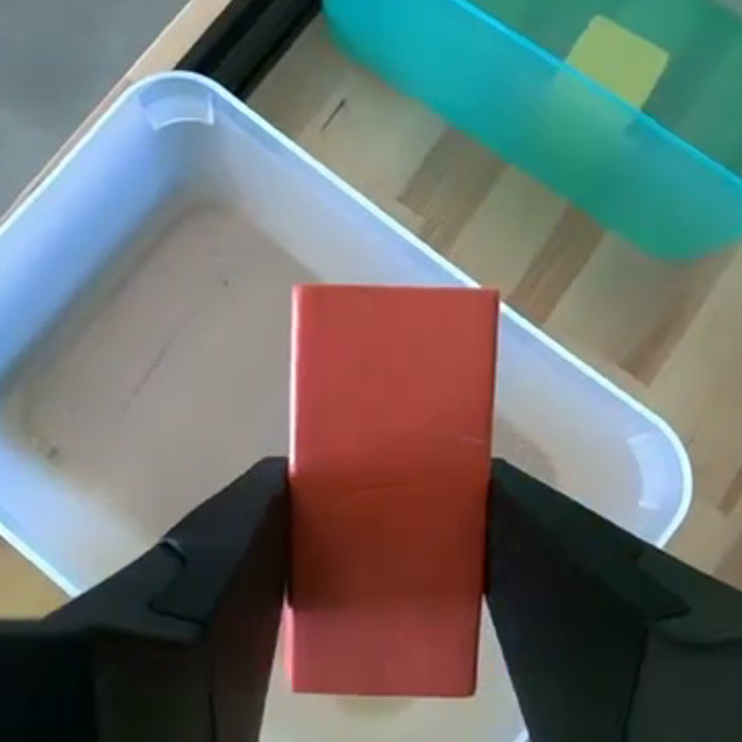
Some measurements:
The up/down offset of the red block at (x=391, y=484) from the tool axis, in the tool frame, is 0.3 inches up.
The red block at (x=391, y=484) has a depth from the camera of 3.7 inches.
